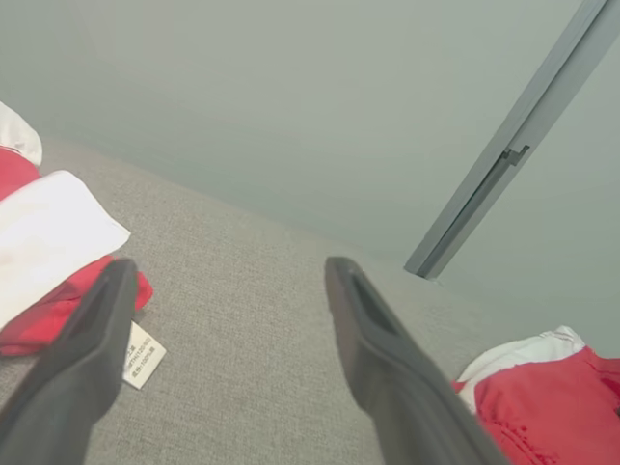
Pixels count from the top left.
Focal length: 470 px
Can you tell how far the spot at pixel x=256, y=42 is from the camera? [centimetres] -> From the viewpoint of this photo, the spot at pixel x=256, y=42 is 63.3 centimeters away.
How far from the camera would you say the spot at pixel x=238, y=232 is? [centimetres] -> The distance from the camera to the spot at pixel x=238, y=232 comes out to 40.4 centimeters.
Measure how far the spot at pixel x=333, y=123 and the spot at pixel x=35, y=86 are from each other. [centimetres] -> The estimated distance from the spot at pixel x=35, y=86 to the spot at pixel x=333, y=123 is 42.9 centimeters.
depth from camera for the spot at pixel x=35, y=86
[centimetres] -> The depth of the spot at pixel x=35, y=86 is 62.3 centimeters.
Give the 3D distance separating the spot at pixel x=427, y=35 and the spot at pixel x=80, y=27. [centimetres] -> The real-world distance between the spot at pixel x=427, y=35 and the spot at pixel x=80, y=27 is approximately 46.2 centimeters.
How far does the camera sit from the spot at pixel x=333, y=123? [centimetres] -> By my estimate, the spot at pixel x=333, y=123 is 69.7 centimeters from the camera.
How much is the distance from the spot at pixel x=259, y=409 to the spot at pixel x=256, y=42? [centimetres] -> The vector from the spot at pixel x=259, y=409 to the spot at pixel x=256, y=42 has a length of 52.5 centimeters.
